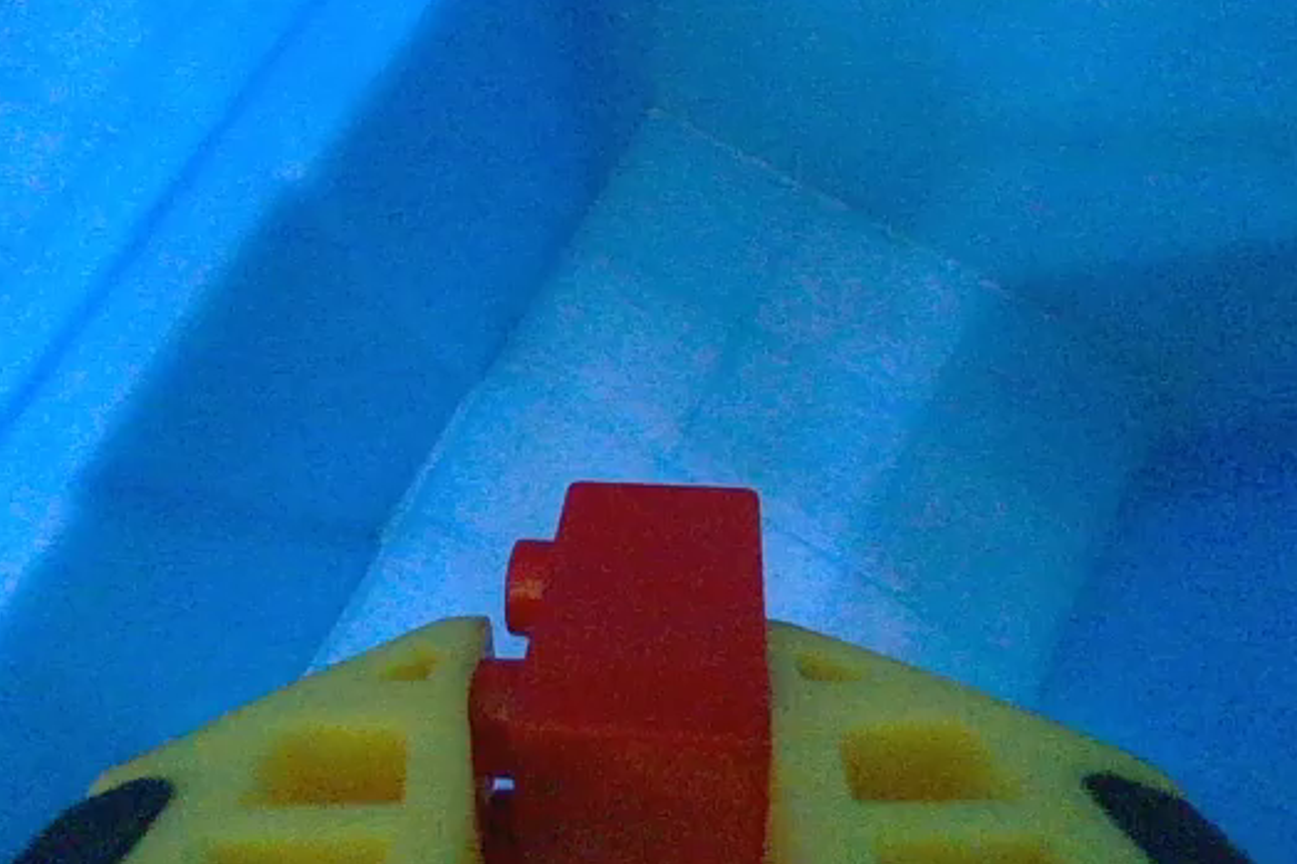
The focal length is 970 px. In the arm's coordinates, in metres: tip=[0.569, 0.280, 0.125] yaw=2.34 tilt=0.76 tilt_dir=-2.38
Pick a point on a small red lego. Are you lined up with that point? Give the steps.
Small red lego: at (652, 578)
Spot straight below the gripper: (622, 674)
Gap right in the picture ≈ 0.003 m
Gap up in the picture ≈ 0.009 m
Picture right, in the arm's axes = (cos(yaw), sin(yaw)) = (cos(2.34), sin(2.34)) = (-0.696, 0.718)
Picture up, in the arm's axes = (-sin(yaw), cos(yaw)) = (-0.718, -0.696)
Move = gap right × picture right + gap up × picture up = 0.003 × (-0.696, 0.718) + 0.009 × (-0.718, -0.696) = (-0.009, -0.004) m
Goal = tip + move = (0.569, 0.280) + (-0.009, -0.004) = (0.560, 0.276) m
Length of the move = √((-0.009)² + (-0.004)²) = 0.010 m
Lined up (within 0.02 m)? 0.010 < 0.02, so yes
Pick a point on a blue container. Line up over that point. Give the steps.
Blue container: at (805, 355)
Spot straight below the gripper: (622, 674)
Gap right in the picture ≈ 0.039 m
Gap up in the picture ≈ 0.057 m
Picture right, in the arm's axes = (cos(yaw), sin(yaw)) = (cos(2.34), sin(2.34)) = (-0.696, 0.718)
Picture up, in the arm's axes = (-sin(yaw), cos(yaw)) = (-0.718, -0.696)
Move = gap right × picture right + gap up × picture up = 0.039 × (-0.696, 0.718) + 0.057 × (-0.718, -0.696) = (-0.068, -0.012) m
Goal = tip + move = (0.569, 0.280) + (-0.068, -0.012) = (0.501, 0.268) m
Length of the move = √((-0.068)² + (-0.012)²) = 0.069 m
Lined up before the move (within 0.02 m)? 0.069 ≥ 0.02, so no
